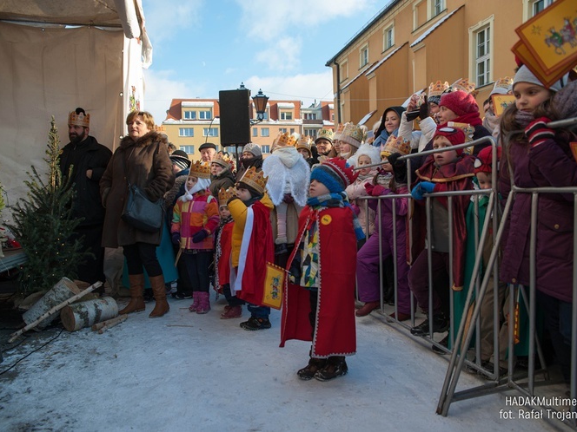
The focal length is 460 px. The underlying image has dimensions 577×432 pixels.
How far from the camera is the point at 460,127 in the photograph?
3720 millimetres

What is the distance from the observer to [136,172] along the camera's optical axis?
491cm

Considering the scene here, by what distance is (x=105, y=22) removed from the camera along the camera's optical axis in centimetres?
622

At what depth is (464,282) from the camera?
3.22 metres

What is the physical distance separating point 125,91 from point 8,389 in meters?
4.26

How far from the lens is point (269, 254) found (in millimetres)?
4198

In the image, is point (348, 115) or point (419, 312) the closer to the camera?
point (419, 312)

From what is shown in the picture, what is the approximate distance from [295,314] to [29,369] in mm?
1956

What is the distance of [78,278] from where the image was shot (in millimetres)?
5436

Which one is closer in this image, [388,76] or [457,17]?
[457,17]

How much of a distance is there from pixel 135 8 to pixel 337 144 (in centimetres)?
339

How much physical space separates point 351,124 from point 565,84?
411cm

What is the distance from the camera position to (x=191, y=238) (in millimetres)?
5005

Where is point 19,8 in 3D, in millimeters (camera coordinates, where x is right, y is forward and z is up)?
(-3355, 5825, 2597)

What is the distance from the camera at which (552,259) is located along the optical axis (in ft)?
7.50

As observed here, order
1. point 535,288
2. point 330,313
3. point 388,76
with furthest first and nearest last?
1. point 388,76
2. point 330,313
3. point 535,288

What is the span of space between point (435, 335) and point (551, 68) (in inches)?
94.4

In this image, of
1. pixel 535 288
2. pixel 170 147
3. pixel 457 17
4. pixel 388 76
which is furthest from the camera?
pixel 388 76

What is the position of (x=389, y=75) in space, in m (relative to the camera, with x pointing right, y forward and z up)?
(4.92, 22.38, 6.85)

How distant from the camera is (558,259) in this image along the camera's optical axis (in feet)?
7.41

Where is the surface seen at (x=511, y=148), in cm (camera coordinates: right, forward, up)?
(124, 256, 37)

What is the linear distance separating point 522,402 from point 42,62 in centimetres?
656

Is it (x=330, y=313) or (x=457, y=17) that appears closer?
(x=330, y=313)
